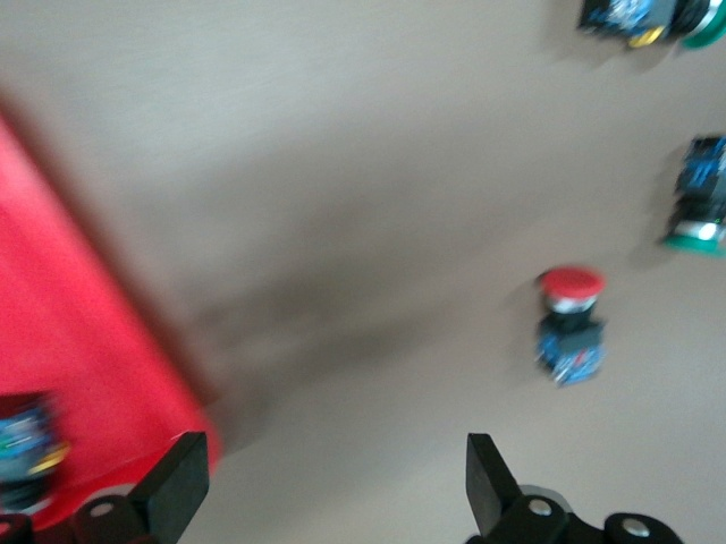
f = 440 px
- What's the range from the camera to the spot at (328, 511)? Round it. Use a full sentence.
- Looking through the camera, the spot at (328, 511) is about 34cm away.
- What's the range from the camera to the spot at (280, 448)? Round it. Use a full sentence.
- Looking through the camera, the spot at (280, 448) is about 31cm away.
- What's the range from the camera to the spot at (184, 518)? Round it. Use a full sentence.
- Looking through the camera, the spot at (184, 518) is about 13cm away.
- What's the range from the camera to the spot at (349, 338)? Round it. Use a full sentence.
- Looking through the camera, the spot at (349, 338) is about 30cm away.
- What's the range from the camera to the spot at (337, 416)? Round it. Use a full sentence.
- Looking through the camera, the spot at (337, 416) is about 31cm away.
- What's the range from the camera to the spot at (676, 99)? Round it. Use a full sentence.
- Looking through the camera, the spot at (676, 99) is about 29cm away.
